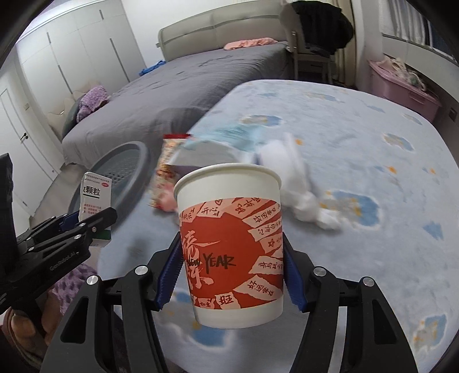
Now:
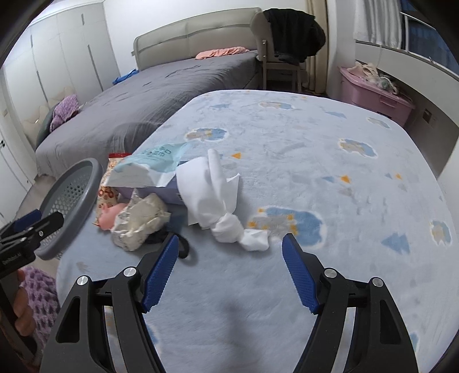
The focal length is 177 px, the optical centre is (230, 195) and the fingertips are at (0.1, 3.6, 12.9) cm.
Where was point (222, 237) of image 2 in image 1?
[303, 215]
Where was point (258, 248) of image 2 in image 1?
[334, 227]
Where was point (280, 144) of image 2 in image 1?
[333, 133]
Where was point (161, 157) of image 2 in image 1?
[239, 136]
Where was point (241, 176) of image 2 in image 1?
[306, 160]
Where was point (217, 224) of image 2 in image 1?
[300, 202]
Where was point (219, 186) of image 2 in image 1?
[302, 167]
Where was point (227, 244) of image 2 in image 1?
[304, 222]
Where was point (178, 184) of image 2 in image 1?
[265, 162]
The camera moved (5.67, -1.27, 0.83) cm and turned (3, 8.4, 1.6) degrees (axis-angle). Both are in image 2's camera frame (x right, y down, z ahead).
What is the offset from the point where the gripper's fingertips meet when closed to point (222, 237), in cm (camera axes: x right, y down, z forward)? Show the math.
Same point in image 1: (303, 215)
Lens distortion: too large to triangulate
Depth by eye ≈ 16.6 cm
Right of the camera = (x - centre x) * depth / focal length = (222 - 230) * 16.6 / 177 = -0.8 cm
Down from the camera = (y - centre y) * depth / focal length = (237 - 195) * 16.6 / 177 = 3.9 cm
Offset = (right, down, depth) - fingertips = (-0.8, 3.9, 16.6) - (0.1, 3.6, 12.9) = (-0.9, 0.3, 3.7) cm
Would the fingertips close on that exact spot? no
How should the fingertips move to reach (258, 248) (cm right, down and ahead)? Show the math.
Same point in image 1: (334, 227)
Lens distortion: too large to triangulate
Depth by eye ≈ 16.7 cm
Right of the camera ≈ 2.7 cm
Down from the camera ≈ 5.2 cm
Offset = (right, down, depth) - fingertips = (2.7, 5.2, 16.7) - (0.1, 3.6, 12.9) = (2.6, 1.6, 3.8) cm
Would the fingertips close on that exact spot? no
